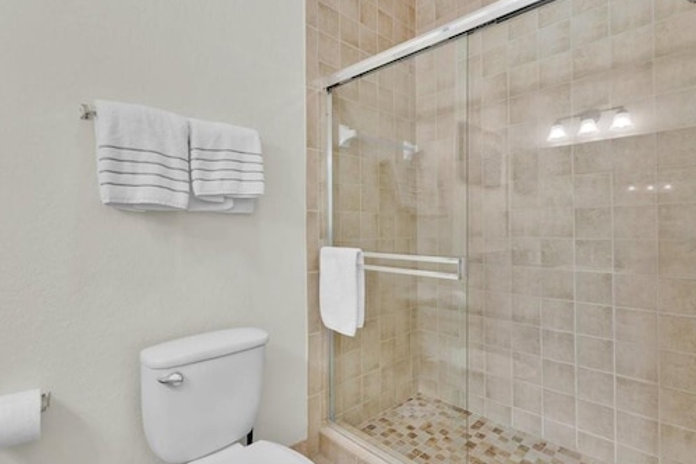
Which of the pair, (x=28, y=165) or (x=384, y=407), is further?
(x=384, y=407)

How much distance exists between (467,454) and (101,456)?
51.0 inches

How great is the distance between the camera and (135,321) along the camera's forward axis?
1300 millimetres

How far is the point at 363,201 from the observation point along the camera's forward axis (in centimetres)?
177

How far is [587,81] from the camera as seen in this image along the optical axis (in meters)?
1.64

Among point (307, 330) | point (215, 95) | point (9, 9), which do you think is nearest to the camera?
point (9, 9)

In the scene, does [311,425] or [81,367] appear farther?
[311,425]

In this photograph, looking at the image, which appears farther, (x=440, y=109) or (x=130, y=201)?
(x=440, y=109)

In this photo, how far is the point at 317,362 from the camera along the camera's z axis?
70.2 inches

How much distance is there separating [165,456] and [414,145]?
4.73 feet

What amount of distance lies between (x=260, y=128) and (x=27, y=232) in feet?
2.72

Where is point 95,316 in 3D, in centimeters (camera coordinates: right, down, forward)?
(-77, 26, 123)

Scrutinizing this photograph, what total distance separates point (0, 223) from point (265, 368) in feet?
3.23

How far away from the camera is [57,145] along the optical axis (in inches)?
46.2

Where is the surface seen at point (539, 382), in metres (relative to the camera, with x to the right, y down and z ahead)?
(0.92, 0.73, 1.81)

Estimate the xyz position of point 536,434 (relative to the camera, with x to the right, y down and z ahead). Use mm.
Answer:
(907, 971, 1805)

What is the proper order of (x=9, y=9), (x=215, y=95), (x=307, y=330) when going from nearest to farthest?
(x=9, y=9) < (x=215, y=95) < (x=307, y=330)

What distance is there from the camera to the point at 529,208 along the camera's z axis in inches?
72.0

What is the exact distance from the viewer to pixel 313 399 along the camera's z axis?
1.77 m

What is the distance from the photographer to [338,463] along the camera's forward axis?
1699 millimetres

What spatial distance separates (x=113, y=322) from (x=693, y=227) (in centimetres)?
205

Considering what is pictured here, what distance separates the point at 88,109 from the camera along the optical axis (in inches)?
46.6

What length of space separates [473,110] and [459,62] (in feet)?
0.91
